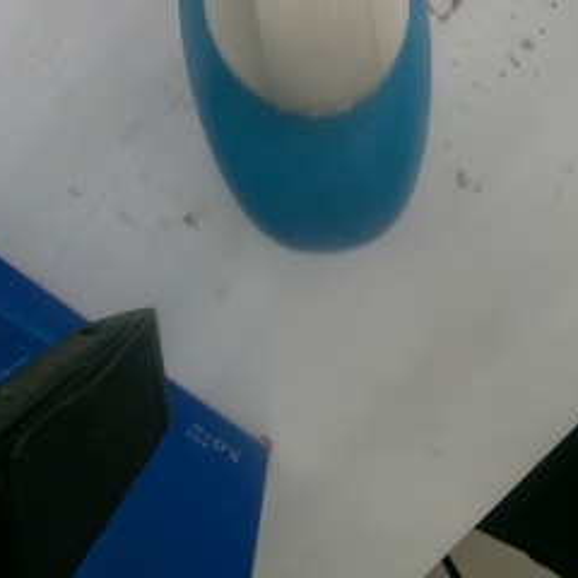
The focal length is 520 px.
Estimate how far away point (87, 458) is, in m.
0.072
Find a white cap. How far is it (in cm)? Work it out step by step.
Position in the image: (311, 51)
Edge pixels: (225, 57), (393, 57)
Span in the image = 393 - 225 = 168 px
Actual span ≈ 2.8 cm
Depth = focal length * actual span / span in the image = 520 * 2.8 / 168 = 8.7 cm
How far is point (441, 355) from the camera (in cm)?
30.6
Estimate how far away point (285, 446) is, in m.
0.310
